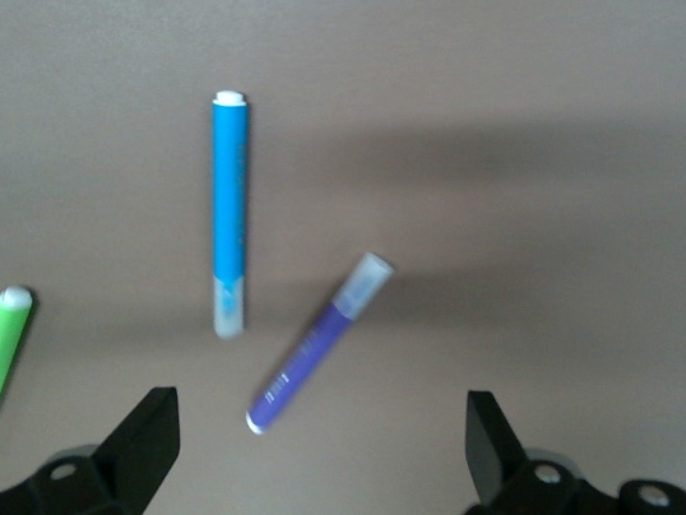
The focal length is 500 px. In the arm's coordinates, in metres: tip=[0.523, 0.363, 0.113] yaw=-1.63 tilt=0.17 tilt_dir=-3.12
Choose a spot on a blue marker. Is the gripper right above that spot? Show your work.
Blue marker: at (227, 105)
Going straight down, the gripper lands at: (335, 269)
Error right in the picture ≈ -0.049 m
Error up in the picture ≈ 0.091 m
Picture right, in the arm's axes = (cos(yaw), sin(yaw)) = (cos(-1.63), sin(-1.63)) = (-0.059, -0.998)
Picture up, in the arm's axes = (-sin(yaw), cos(yaw)) = (0.998, -0.059)
Move = error right * picture right + error up * picture up = -0.049 * (-0.059, -0.998) + 0.091 * (0.998, -0.059) = (0.094, 0.044) m
New position = tip + move = (0.523, 0.363) + (0.094, 0.044) = (0.617, 0.407) m
Length of the move = sqrt(0.094^2 + 0.044^2) = 0.104 m
Lined up (within 0.02 m)? 0.104 >= 0.02, so no
